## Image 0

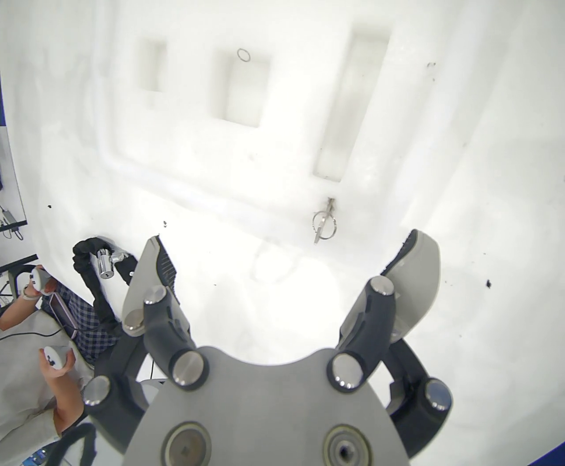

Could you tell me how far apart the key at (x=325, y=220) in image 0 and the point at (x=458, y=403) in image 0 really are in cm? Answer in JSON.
{"answer_cm": 25.9}
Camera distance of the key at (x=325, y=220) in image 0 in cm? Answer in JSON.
{"answer_cm": 16.4}
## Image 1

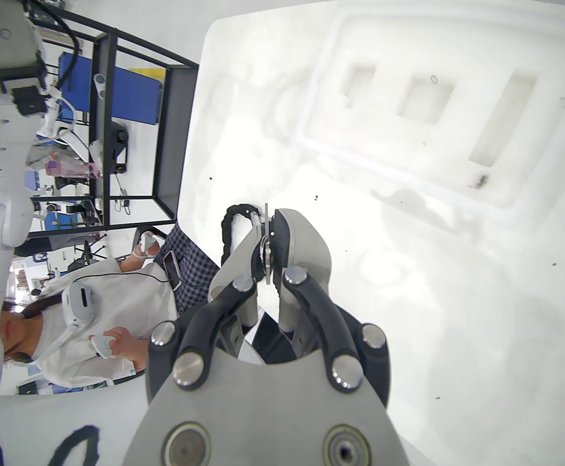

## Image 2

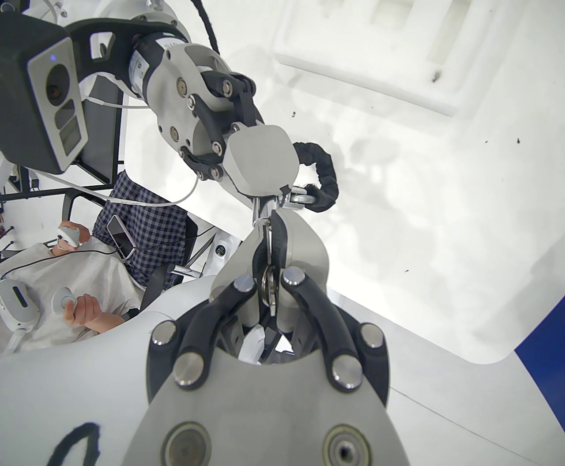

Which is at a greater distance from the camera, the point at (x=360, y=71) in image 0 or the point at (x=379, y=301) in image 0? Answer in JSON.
{"answer": "point at (x=360, y=71) in image 0"}
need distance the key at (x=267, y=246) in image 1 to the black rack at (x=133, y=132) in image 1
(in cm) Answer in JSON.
{"answer_cm": 329.7}
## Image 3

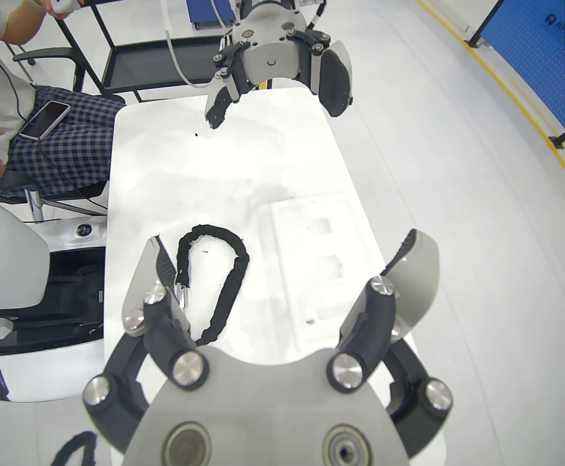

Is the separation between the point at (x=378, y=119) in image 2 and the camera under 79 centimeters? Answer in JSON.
{"answer": true}
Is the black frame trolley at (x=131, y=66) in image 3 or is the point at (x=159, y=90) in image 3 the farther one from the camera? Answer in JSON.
{"answer": "point at (x=159, y=90) in image 3"}
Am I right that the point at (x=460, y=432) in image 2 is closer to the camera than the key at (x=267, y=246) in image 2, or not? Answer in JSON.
{"answer": false}
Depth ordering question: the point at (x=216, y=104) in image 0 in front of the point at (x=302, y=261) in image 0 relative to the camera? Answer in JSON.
{"answer": true}
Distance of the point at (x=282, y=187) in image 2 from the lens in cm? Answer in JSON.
{"answer_cm": 13.8}
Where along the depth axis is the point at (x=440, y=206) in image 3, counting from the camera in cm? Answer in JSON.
{"answer_cm": 127.5}
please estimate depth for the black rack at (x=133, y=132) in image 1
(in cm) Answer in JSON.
{"answer_cm": 260.6}
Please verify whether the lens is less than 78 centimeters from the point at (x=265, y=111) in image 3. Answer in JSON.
{"answer": true}
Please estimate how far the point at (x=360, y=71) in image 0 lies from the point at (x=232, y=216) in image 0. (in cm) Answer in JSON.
{"answer_cm": 16.0}
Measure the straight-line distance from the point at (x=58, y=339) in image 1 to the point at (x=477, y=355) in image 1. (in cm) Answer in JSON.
{"answer_cm": 95.9}
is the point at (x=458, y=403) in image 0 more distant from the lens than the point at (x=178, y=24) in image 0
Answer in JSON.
{"answer": true}
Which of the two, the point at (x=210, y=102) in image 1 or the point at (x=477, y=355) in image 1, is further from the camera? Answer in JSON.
{"answer": "point at (x=210, y=102) in image 1"}
